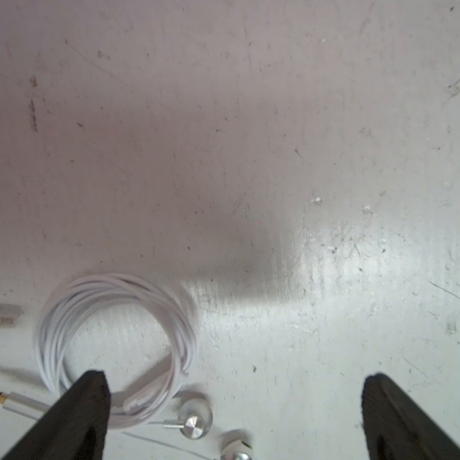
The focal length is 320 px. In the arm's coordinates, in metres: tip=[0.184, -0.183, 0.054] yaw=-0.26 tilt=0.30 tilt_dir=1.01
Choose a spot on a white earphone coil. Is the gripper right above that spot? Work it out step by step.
White earphone coil: at (113, 285)
Going straight down, the gripper lands at: (233, 312)
Gap right in the picture ≈ -0.049 m
Gap up in the picture ≈ 0.014 m
Picture right, in the arm's axes = (cos(yaw), sin(yaw)) = (cos(-0.26), sin(-0.26)) = (0.966, -0.257)
Picture up, in the arm's axes = (-sin(yaw), cos(yaw)) = (0.257, 0.966)
Move = gap right × picture right + gap up × picture up = -0.049 × (0.966, -0.257) + 0.014 × (0.257, 0.966) = (-0.044, 0.026) m
Target = tip + move = (0.184, -0.183) + (-0.044, 0.026) = (0.140, -0.157) m
Distance to move = √((-0.044)² + 0.026²) = 0.051 m
Lined up (within 0.02 m)? 0.051 ≥ 0.02, so no
